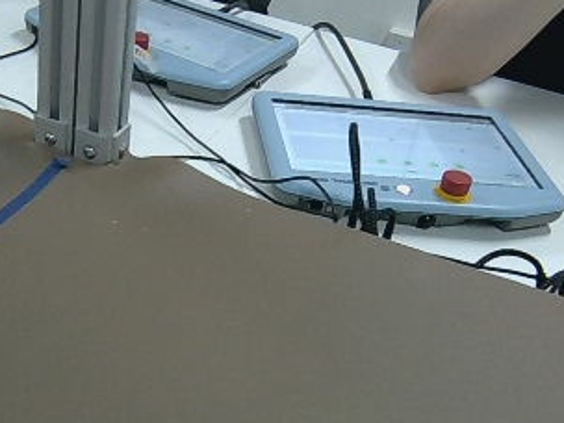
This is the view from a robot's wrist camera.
What's the as-the-crow-flies distance from the point at (294, 36) to the point at (307, 151)?
1) 31 cm
2) 22 cm
1) 31 cm
what's the real distance the point at (177, 412) to the point at (284, 199)
1) 42 cm
2) 92 cm
1) 42 cm
Is it the point at (284, 199) or the point at (453, 17) that's closer to the camera?
1) the point at (453, 17)
2) the point at (284, 199)
2) the point at (284, 199)
Estimate depth: the point at (177, 412).
1) 107 cm
2) 44 cm
3) 28 cm
4) 68 cm
2) 44 cm
